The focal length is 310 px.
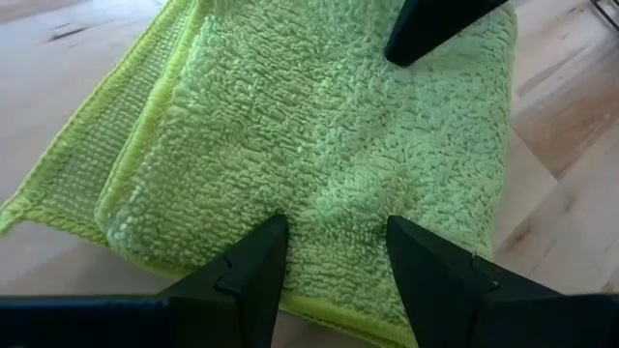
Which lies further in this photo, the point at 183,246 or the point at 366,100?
the point at 366,100

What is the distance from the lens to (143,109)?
0.349 ft

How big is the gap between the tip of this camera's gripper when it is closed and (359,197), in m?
0.01

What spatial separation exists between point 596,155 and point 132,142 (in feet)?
0.69

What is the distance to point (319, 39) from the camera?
0.13m

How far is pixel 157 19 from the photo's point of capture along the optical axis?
0.12 metres

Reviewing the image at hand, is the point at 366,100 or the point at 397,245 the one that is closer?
the point at 397,245

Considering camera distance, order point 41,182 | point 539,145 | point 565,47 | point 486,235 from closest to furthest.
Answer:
point 41,182
point 486,235
point 539,145
point 565,47

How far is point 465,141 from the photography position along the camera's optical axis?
127mm

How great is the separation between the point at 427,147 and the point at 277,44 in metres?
0.07

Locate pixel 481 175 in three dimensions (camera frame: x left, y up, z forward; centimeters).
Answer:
(-6.7, 0.1, 12.2)

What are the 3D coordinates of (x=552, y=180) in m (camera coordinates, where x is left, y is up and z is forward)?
(-0.113, -0.002, 0.146)

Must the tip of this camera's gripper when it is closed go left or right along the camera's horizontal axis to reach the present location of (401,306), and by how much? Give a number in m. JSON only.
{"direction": "right", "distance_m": 0.020}

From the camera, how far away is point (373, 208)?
110 mm

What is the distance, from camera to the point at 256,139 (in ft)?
0.37

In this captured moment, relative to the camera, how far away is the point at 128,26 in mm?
119

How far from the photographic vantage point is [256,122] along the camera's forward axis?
0.11m

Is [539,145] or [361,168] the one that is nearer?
[361,168]

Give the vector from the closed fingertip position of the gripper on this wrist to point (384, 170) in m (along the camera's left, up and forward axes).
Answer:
(-0.017, 0.021, 0.008)

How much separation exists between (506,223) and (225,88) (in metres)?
0.13

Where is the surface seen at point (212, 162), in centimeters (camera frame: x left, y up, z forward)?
(3.4, 0.5, 10.7)

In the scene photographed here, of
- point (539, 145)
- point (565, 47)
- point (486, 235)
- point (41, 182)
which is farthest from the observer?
point (565, 47)

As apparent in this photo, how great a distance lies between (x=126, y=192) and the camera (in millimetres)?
96

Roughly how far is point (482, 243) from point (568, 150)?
0.09m

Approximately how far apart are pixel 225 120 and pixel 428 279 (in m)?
0.08

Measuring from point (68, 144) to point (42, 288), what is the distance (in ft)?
0.14

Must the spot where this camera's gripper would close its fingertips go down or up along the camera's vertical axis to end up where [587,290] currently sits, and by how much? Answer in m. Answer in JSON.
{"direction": "down", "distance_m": 0.029}
